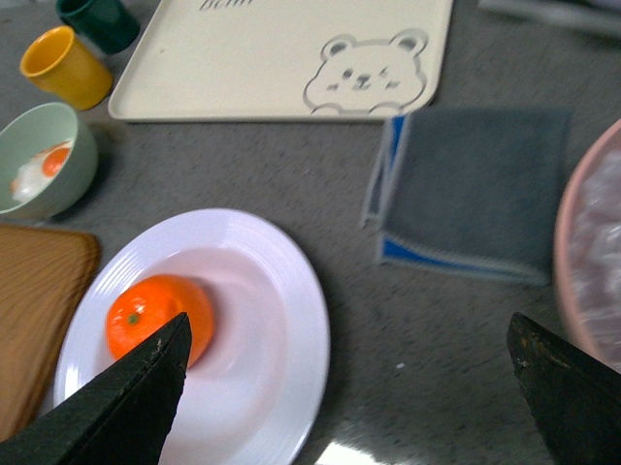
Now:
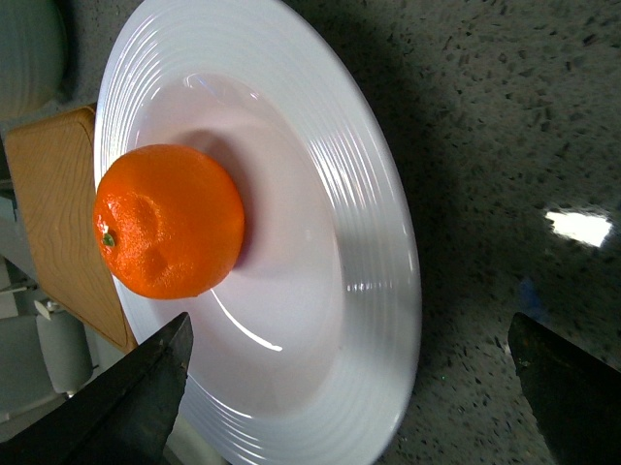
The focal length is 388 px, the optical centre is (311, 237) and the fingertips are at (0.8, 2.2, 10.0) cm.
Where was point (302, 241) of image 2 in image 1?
[255, 349]
